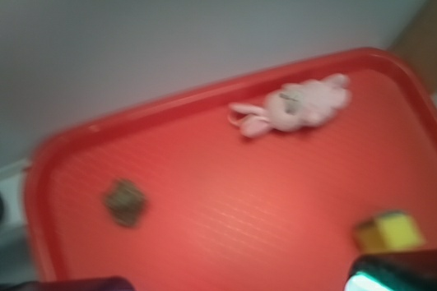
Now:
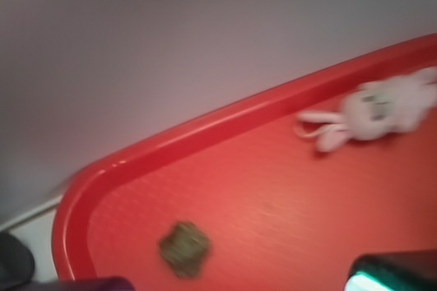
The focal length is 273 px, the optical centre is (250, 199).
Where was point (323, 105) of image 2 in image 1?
[251, 100]
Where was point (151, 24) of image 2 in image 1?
[104, 28]
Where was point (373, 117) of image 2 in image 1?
[287, 112]
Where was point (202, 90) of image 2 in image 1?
[150, 80]
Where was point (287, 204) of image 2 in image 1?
[215, 176]
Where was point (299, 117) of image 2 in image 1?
[231, 107]
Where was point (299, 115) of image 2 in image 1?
[230, 106]
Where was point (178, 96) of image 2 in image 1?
[130, 84]
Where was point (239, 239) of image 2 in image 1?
[172, 201]
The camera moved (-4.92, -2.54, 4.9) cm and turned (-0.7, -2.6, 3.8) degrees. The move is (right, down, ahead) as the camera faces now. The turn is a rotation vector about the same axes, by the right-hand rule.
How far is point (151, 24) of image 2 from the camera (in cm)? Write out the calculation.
Same point in image 1: (104, 28)
Lens distortion: too large to triangulate
Estimated depth ≈ 12.6 cm
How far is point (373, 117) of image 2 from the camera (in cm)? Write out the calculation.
Same point in image 1: (287, 112)
Lens distortion: small
Corrected for the turn = (287, 112) rotated by (0.7, 2.6, -3.8) degrees = (294, 105)
Parallax in x = 294 − 373 = -79 px
Pixels from centre = 294 − 250 = 44 px
Depth = (focal length × move right − pixels from centre × move ahead) / parallax = (273 × (-4.92) − 44 × 4.9) / (-79) = (-1343.16 − 215.6) / (-79) = -1558.76 / (-79) = 19.7 cm
